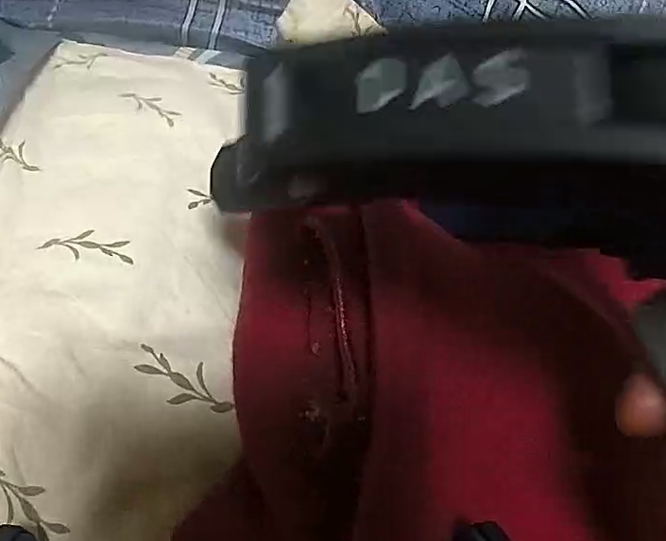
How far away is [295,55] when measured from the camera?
0.077 metres

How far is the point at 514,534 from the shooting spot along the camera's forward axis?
0.109 meters

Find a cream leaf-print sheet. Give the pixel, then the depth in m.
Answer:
[49, 341], 0.124 m

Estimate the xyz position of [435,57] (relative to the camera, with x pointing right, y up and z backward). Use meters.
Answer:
(0.014, 0.028, -0.072)

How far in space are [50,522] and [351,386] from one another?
0.068 meters

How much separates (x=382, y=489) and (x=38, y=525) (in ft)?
0.226

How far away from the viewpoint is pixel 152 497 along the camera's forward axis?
109 millimetres

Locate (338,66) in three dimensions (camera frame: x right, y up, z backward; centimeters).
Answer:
(0.1, 2.8, -7.7)

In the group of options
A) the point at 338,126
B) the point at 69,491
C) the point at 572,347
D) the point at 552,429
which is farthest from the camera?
the point at 572,347

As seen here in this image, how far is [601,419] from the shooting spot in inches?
5.34

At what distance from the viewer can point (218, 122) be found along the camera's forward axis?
0.697ft

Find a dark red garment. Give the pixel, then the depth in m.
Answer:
(436, 482), 0.109 m

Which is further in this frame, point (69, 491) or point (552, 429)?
point (552, 429)

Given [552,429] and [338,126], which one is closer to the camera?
[338,126]

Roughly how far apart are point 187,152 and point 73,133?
41mm

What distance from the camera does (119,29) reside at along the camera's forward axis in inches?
10.52

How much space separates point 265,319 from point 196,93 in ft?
0.415

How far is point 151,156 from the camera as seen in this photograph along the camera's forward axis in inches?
7.34

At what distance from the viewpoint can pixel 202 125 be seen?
20.7 cm
